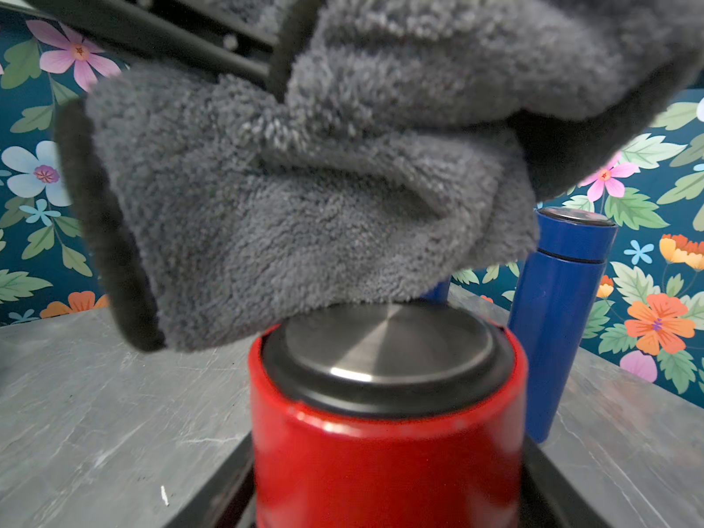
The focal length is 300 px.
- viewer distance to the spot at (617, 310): 41.9 cm.
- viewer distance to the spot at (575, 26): 5.0 cm.
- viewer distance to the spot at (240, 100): 6.4 cm.
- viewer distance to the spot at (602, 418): 32.9 cm.
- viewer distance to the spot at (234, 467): 6.9 cm.
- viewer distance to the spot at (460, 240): 6.8 cm.
